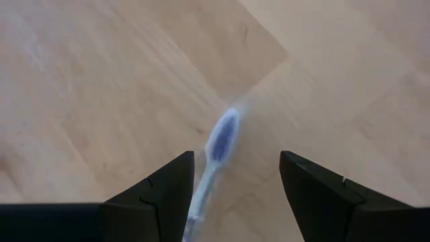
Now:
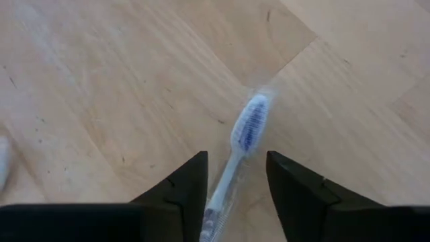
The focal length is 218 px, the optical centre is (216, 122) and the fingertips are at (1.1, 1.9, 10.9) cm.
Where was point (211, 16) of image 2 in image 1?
[193, 31]
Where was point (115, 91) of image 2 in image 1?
[98, 99]
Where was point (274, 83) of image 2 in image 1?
[249, 97]
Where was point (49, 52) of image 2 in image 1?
[35, 59]
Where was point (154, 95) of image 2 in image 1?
[136, 103]
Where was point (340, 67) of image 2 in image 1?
[309, 84]
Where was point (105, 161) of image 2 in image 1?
[86, 166]
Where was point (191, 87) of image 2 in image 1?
[172, 97]
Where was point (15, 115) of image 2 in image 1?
out of view
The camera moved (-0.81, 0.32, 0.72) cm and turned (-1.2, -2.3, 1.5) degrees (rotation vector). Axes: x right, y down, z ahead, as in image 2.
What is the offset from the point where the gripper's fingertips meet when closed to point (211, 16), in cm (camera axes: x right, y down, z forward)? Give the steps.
Same point in image 1: (193, 31)
Lens distortion: small
Corrected for the turn = (193, 31) rotated by (1.2, 2.3, -1.5) degrees = (199, 26)
Disparity in x = 199 - 211 = -12 px
Pixels from centre = 199 - 216 = -17 px
Depth = (focal length × move right - pixels from centre × move ahead) / disparity = (218 × (-0.81) - (-17) × 0.72) / (-12) = (-176.58 - (-12.24)) / (-12) = -164.34 / (-12) = 13.7 cm
Right of the camera = (x - centre x) × depth / focal length = (211 - 216) × 13.7 / 218 = -0.3 cm
Down from the camera = (y - centre y) × depth / focal length = (16 - 122) × 13.7 / 218 = -6.7 cm
From the fingertips = (right, down, depth) - fingertips = (-0.3, -6.7, 13.7) - (1.1, 1.9, 10.9) = (-1.4, -8.6, 2.8) cm
If I closed now, would that point be between the fingertips? no
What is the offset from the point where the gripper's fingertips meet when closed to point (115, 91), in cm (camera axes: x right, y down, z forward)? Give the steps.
Same point in image 1: (98, 99)
Lens distortion: small
Corrected for the turn = (98, 99) rotated by (1.2, 2.3, -1.5) degrees = (108, 98)
Disparity in x = 108 - 115 = -7 px, too small to triangulate
Estimated depth ≈ 13.8 cm
Right of the camera = (x - centre x) × depth / focal length = (115 - 216) × 13.8 / 218 = -6.4 cm
Down from the camera = (y - centre y) × depth / focal length = (91 - 122) × 13.8 / 218 = -2.0 cm
From the fingertips = (right, down, depth) - fingertips = (-6.4, -2.0, 13.8) - (1.1, 1.9, 10.9) = (-7.5, -3.9, 2.9) cm
If I closed now, would that point be between the fingertips? no
